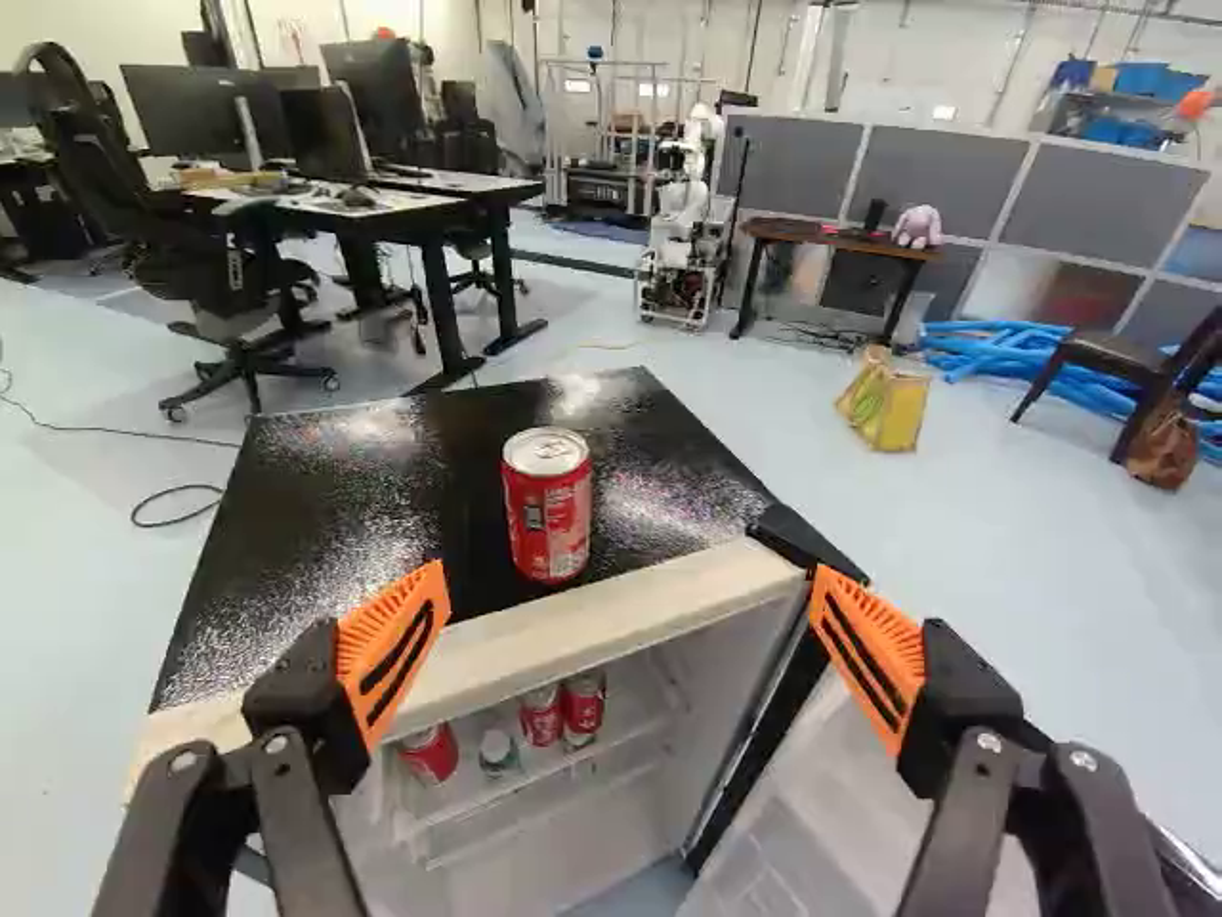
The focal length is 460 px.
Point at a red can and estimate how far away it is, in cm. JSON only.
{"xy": [548, 505], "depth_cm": 29.0}
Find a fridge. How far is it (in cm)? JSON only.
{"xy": [365, 469], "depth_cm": 43.5}
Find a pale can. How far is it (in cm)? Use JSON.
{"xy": [499, 751], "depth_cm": 59.2}
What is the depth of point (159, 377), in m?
2.082
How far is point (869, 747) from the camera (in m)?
0.374
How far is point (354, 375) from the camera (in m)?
2.246
